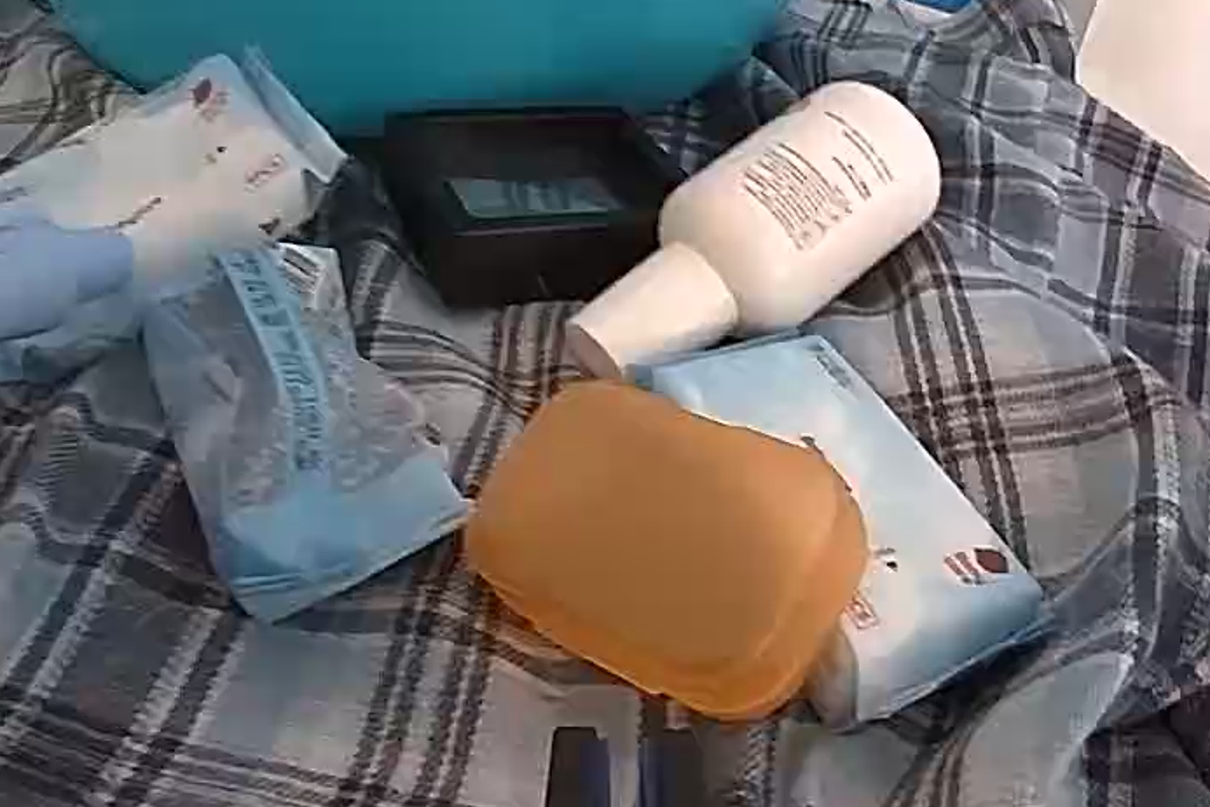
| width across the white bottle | 4cm. |
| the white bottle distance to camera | 21cm. |
